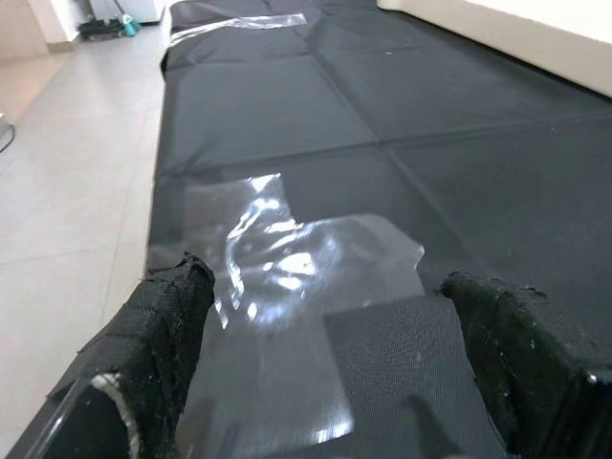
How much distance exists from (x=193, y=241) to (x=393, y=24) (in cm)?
46.6

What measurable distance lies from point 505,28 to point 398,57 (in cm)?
11.9

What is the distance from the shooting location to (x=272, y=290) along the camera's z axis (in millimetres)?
200

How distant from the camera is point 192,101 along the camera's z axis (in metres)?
0.370

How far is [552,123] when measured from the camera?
0.311 metres

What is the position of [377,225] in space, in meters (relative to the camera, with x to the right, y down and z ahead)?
(0.041, -0.003, 0.234)

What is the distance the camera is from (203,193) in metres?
0.262

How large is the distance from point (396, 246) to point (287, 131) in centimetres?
15.4

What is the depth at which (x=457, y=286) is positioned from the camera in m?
0.100

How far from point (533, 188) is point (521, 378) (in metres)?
0.217

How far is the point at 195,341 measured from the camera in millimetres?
87

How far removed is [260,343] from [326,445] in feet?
0.171

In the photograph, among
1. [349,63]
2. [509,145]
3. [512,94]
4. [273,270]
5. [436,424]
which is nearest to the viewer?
[436,424]

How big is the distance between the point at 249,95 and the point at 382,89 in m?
0.130

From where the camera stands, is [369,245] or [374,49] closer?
[369,245]

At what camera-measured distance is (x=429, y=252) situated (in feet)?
0.708

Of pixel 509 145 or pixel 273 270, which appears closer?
pixel 273 270

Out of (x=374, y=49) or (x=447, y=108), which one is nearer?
(x=447, y=108)

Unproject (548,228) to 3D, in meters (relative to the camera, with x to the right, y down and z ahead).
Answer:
(0.139, -0.001, 0.224)

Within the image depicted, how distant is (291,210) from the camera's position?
0.247 meters

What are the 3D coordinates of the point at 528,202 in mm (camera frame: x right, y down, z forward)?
(138, -18, 242)

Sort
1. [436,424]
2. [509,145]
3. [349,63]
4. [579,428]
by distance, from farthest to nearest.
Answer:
[349,63] > [509,145] > [436,424] > [579,428]

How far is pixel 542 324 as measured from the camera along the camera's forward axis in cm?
6.8
